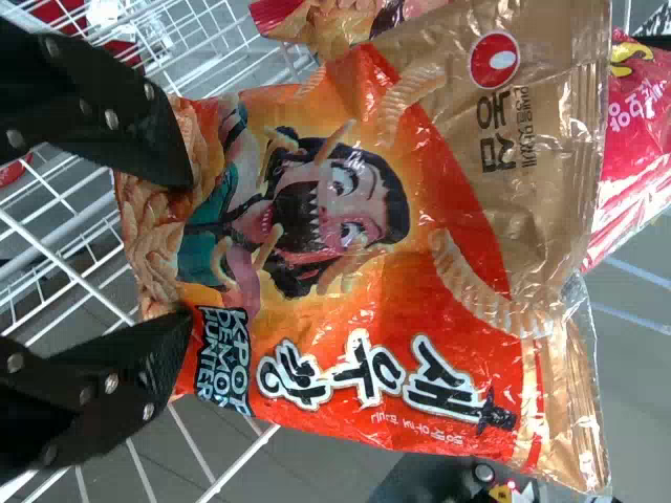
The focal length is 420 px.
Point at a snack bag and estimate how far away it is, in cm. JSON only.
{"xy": [634, 183], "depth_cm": 17.0}
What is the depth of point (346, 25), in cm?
20.2
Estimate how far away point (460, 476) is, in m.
3.348
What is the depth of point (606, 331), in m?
1.190
